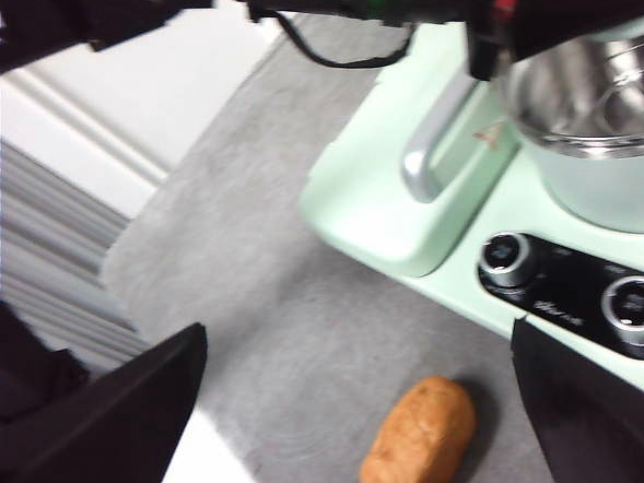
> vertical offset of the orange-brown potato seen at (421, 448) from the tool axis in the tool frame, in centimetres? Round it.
down: 18
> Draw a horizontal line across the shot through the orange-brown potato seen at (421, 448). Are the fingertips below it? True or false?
false
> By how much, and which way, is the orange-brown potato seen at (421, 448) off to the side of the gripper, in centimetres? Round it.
right: 4
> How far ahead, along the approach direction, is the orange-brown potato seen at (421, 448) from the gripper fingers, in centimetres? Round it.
14
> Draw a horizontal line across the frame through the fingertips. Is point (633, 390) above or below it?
below
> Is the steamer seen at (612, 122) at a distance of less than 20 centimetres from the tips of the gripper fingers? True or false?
false
